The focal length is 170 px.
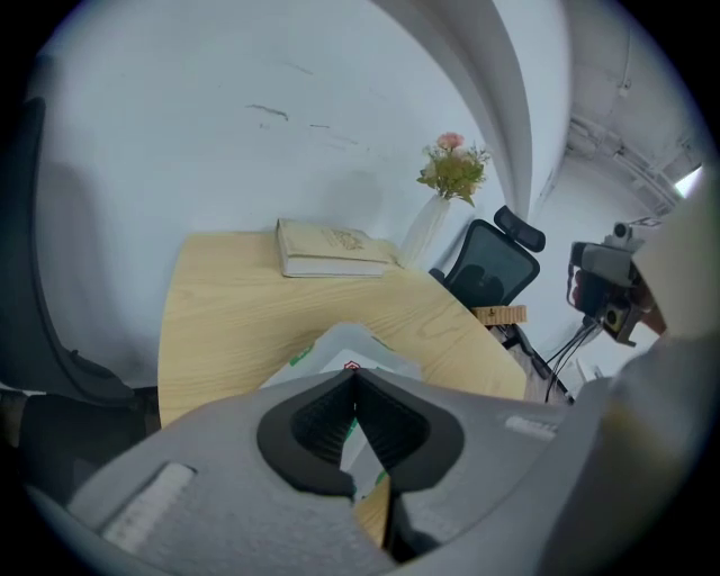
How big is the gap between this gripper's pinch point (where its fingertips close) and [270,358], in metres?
0.122

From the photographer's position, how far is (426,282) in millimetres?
460

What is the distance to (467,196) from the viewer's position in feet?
1.076

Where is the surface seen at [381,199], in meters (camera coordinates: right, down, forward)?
(0.070, -0.260, 0.476)

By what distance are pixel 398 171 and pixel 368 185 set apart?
11.3 cm

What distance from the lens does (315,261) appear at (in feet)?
0.915

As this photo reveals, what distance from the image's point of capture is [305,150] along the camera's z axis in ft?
0.936

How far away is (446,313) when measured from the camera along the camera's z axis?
373 millimetres

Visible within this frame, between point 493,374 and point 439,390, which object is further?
point 493,374

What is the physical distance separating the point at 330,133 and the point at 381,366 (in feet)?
1.414

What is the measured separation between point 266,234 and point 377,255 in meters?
0.253

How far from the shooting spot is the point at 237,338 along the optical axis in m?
0.166

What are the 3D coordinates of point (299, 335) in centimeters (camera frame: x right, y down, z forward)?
(-7.4, 6.3, 20.2)

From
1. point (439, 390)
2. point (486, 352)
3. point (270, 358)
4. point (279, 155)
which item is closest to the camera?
point (439, 390)

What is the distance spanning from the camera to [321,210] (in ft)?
1.312

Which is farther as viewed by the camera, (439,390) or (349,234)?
(349,234)

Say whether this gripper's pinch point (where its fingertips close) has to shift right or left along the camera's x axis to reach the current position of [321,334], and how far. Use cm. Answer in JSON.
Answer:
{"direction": "left", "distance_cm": 5.7}

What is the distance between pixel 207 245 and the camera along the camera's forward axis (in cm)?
25.0

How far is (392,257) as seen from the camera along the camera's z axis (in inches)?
19.75

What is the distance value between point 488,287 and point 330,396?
116.8cm

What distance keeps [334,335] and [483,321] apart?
1.001 metres

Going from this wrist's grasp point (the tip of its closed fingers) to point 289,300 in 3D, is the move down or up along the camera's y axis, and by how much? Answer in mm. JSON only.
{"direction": "up", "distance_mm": 31}

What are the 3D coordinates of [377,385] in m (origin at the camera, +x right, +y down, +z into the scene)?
(0.010, 0.050, 0.078)

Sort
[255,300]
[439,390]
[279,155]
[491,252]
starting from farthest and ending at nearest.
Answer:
[491,252] → [279,155] → [255,300] → [439,390]

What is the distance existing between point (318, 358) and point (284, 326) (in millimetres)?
80

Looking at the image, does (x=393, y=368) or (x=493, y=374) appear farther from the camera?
(x=493, y=374)

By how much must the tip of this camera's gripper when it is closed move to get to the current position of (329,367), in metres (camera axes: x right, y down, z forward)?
(-0.035, 0.022, 0.036)
